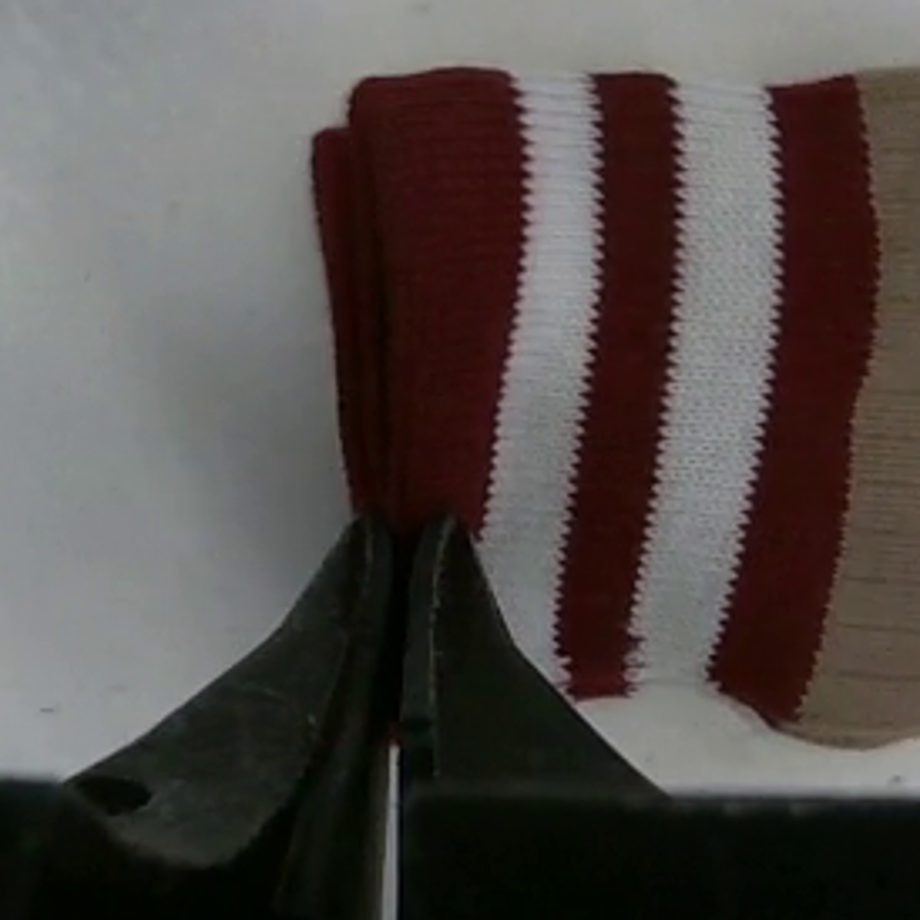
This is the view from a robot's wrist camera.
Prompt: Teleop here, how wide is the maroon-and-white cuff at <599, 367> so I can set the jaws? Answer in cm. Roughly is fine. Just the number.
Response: 6

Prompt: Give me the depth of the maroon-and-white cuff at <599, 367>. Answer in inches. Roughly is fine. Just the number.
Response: 6

